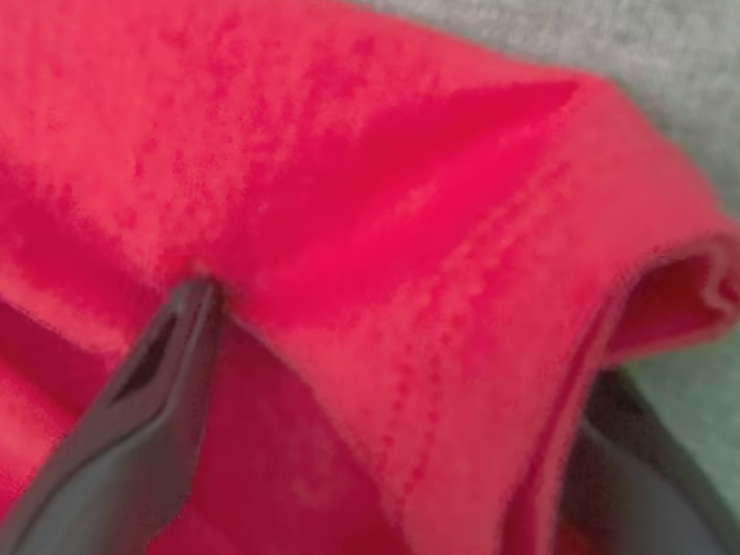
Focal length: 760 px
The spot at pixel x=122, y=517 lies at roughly 7 cm from the camera.
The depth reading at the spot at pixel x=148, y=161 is 10 cm.
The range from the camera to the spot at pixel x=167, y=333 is 9 cm.
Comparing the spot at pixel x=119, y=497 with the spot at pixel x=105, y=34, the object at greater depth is the spot at pixel x=105, y=34.
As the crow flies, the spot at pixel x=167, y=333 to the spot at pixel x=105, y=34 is 4 cm.
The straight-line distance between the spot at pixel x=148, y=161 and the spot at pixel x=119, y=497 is 5 cm.
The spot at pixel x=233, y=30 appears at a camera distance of 9 cm.
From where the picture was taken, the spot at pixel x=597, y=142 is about 8 cm away.
